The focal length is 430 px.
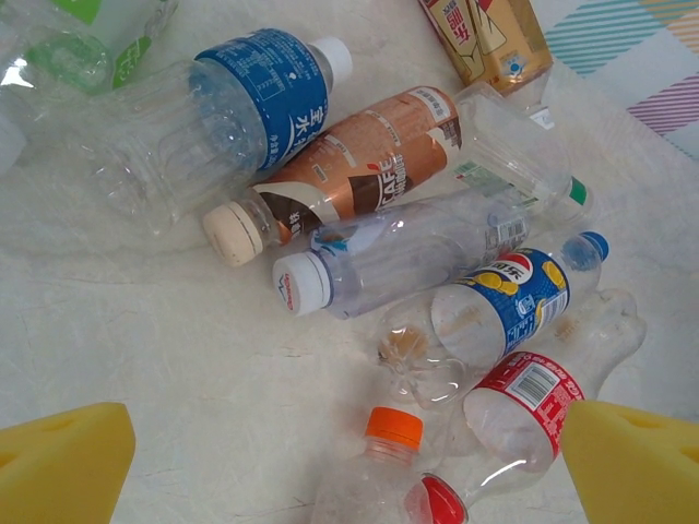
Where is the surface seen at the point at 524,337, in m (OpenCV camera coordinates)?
(0.114, 0.047, 0.269)

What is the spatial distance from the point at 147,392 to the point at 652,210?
0.56 meters

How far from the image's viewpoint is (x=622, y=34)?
0.44 m

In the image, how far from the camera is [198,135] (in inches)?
7.45

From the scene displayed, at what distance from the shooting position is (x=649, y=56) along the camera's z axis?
18.17 inches

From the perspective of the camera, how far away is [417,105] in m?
0.25

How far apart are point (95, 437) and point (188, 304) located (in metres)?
0.15

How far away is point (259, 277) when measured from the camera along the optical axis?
0.25 m

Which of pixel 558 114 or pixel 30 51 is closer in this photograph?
pixel 30 51

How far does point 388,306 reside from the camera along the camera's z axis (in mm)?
281

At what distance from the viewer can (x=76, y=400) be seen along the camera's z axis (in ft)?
0.63

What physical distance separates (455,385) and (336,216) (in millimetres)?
114

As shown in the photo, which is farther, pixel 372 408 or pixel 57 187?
pixel 372 408

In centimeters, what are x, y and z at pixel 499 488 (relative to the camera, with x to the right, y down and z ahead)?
(9.5, 13.7, 25.9)

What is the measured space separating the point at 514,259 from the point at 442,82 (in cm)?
17.1

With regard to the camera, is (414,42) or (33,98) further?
(414,42)

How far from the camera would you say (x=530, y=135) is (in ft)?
1.05
